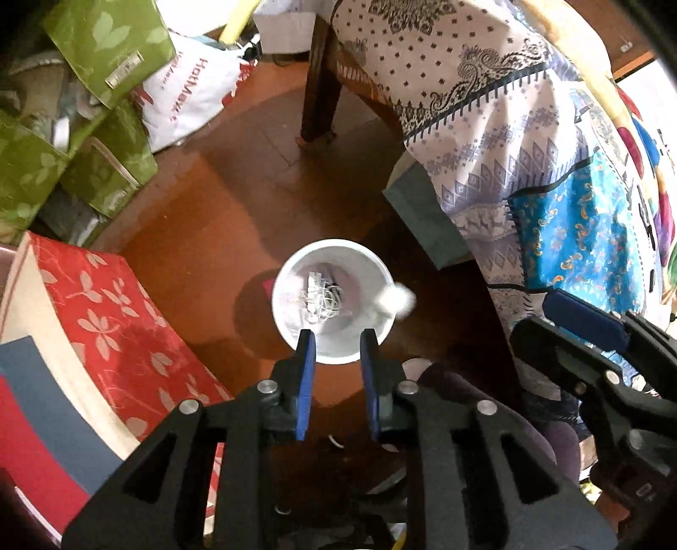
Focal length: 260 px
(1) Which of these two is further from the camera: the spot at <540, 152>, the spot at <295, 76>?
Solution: The spot at <295, 76>.
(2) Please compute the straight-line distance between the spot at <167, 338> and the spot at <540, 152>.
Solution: 0.663 m.
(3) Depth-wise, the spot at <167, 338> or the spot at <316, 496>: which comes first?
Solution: The spot at <167, 338>.
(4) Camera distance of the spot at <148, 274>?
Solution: 0.503 m.
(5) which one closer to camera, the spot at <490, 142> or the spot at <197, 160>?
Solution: The spot at <490, 142>.
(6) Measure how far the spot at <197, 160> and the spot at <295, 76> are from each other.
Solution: 0.392 m.
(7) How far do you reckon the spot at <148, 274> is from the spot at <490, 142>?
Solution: 0.689 m.
